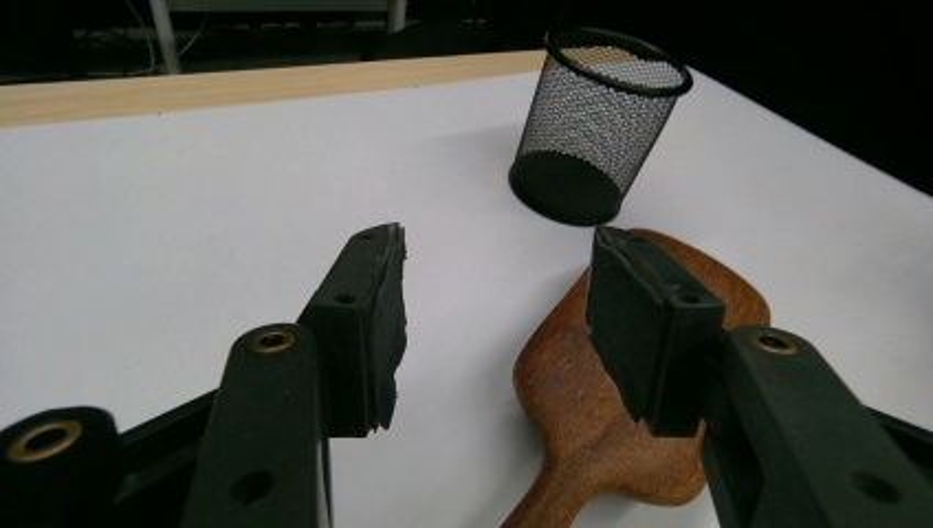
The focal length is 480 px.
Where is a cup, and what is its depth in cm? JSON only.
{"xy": [612, 82], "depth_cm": 24.9}
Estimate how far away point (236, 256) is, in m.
0.243
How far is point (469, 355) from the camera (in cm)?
22.9
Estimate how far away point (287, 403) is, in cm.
6.0
